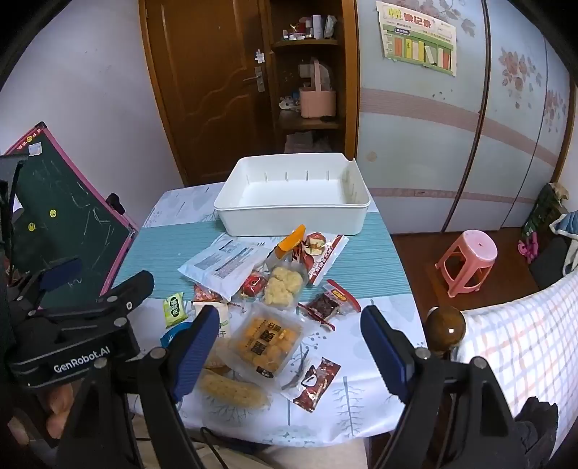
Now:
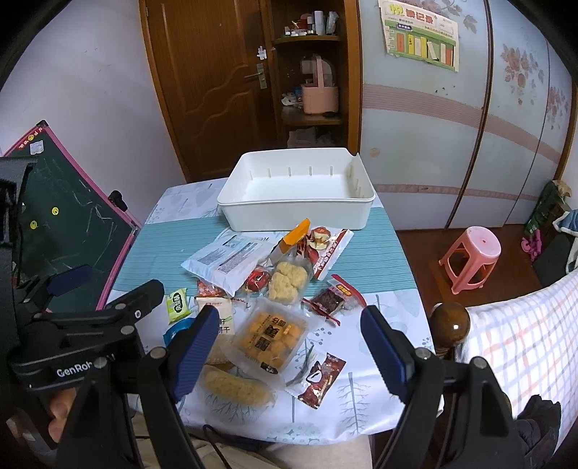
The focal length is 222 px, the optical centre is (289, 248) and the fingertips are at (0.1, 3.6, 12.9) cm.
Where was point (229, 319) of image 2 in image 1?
[226, 324]
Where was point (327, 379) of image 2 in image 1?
[322, 383]
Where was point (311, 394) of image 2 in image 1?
[306, 398]
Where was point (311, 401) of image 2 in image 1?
[306, 404]
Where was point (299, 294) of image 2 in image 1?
[294, 299]
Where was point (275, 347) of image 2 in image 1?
[270, 351]
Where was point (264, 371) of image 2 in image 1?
[259, 374]
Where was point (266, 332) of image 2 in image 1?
[262, 337]
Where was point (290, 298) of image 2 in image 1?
[286, 303]
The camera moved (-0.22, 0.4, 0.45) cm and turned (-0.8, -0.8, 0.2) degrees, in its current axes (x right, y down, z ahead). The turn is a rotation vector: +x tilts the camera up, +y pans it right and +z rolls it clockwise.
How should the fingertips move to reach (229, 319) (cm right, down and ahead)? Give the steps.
In image 1: (226, 324)
Lens distortion: small
Without the rotation = (226, 324) rotated by (0.8, 0.8, -0.2) degrees = (230, 320)
Shift in x = 230 − 229 = 1 px, too small to triangulate
Depth ≈ 33.3 cm
Right of the camera ≈ -9.5 cm
Down from the camera ≈ 11.5 cm
From the fingertips = (right, down, depth) − fingertips = (-9.5, 11.5, 33.3) − (0.1, 3.6, 12.9) = (-9.6, 7.9, 20.4) cm
Between the fingers? no
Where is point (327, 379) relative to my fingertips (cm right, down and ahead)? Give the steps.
In image 1: (322, 383)
Lens distortion: too large to triangulate
Depth ≈ 26.2 cm
Right of the camera ≈ 5.2 cm
Down from the camera ≈ 18.1 cm
From the fingertips = (right, down, depth) − fingertips = (5.2, 18.1, 26.2) − (0.1, 3.6, 12.9) = (5.1, 14.5, 13.3) cm
Between the fingers? no
